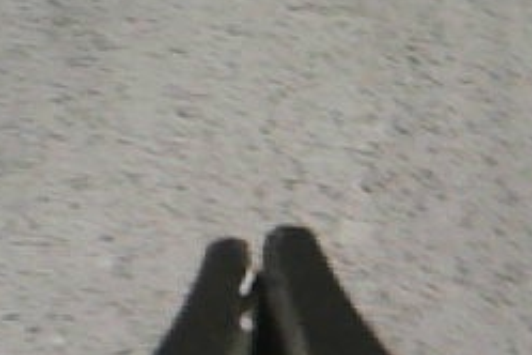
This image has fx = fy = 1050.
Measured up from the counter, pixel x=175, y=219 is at 0.00 meters.
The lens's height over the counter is 0.24 meters.
